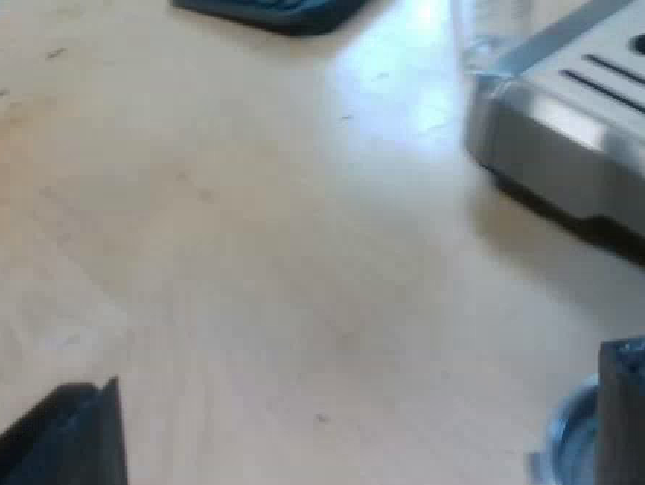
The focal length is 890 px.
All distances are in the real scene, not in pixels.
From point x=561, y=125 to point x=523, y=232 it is 6cm.
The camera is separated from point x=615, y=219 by 37cm.
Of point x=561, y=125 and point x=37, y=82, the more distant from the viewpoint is point x=37, y=82.
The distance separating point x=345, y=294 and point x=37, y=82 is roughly 28cm.
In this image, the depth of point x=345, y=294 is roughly 40cm.
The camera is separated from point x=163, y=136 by 50cm.
